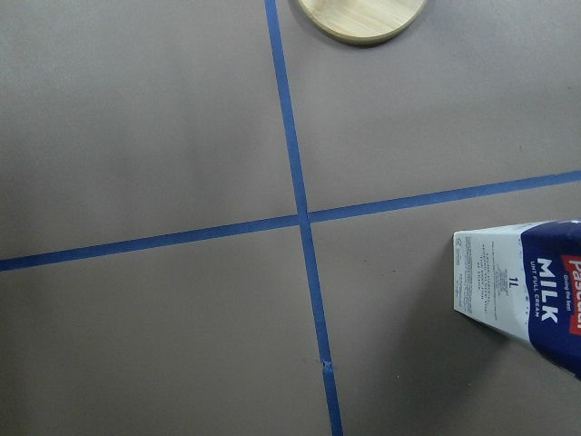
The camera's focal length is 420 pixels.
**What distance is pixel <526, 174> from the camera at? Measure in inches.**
I'd estimate 15.0 in.

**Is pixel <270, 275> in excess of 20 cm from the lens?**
yes

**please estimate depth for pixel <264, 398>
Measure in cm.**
Roughly 37.7 cm.

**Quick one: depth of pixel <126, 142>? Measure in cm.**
Close to 38.1 cm.

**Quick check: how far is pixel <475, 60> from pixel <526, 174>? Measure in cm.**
Around 11.4 cm.

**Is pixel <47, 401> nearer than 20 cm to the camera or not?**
no

